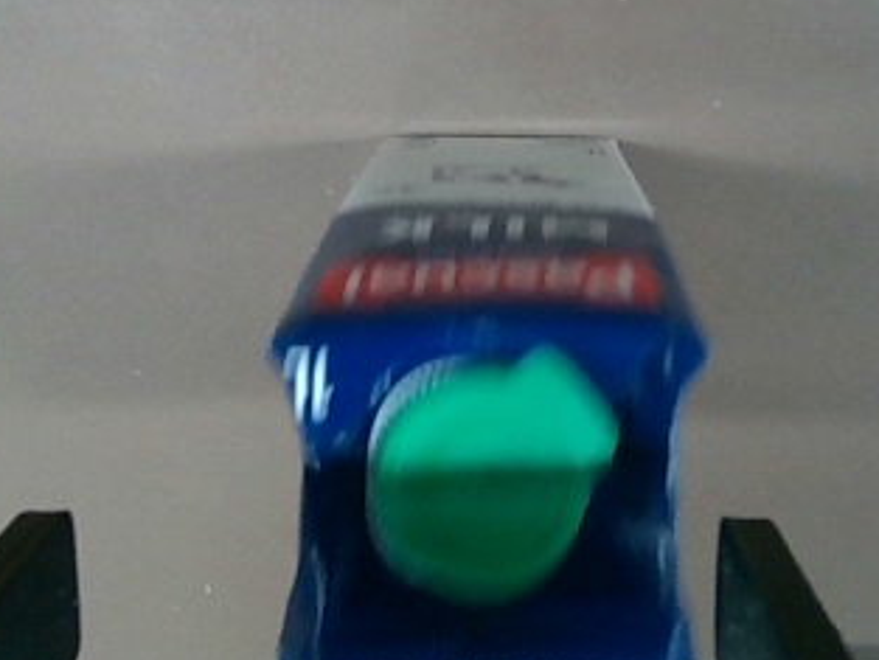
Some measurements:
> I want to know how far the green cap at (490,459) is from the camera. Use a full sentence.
Looking through the camera, the green cap at (490,459) is about 15.7cm away.
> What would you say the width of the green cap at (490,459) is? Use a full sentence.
For the green cap at (490,459), the width is 3.3cm.
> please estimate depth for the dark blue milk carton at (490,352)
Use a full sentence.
The image puts the dark blue milk carton at (490,352) at a depth of 16.2cm.
